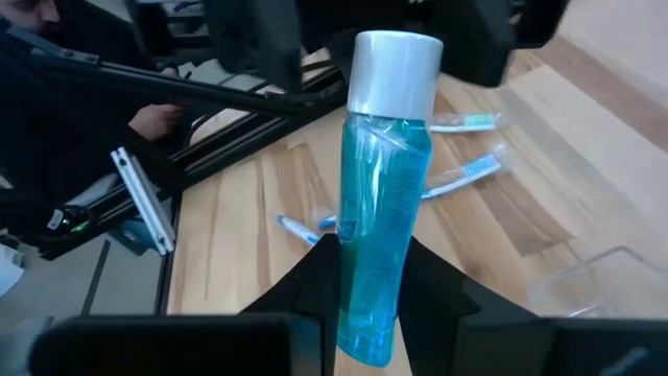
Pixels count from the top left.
1. Nearer to camera: the spot at pixel (541, 251), or the teal tube at (381, 188)?
teal tube at (381, 188)
2. i need the depth for the spot at pixel (513, 194)
Report lengths in inches. Just the number.
11.5
3. Is the spot at pixel (629, 30) farther from the camera than the spot at pixel (102, 203), or is it the other way around?
spot at pixel (102, 203)
4. what depth is the spot at pixel (156, 78) at
Report lengths in inches. Just the number.
15.7
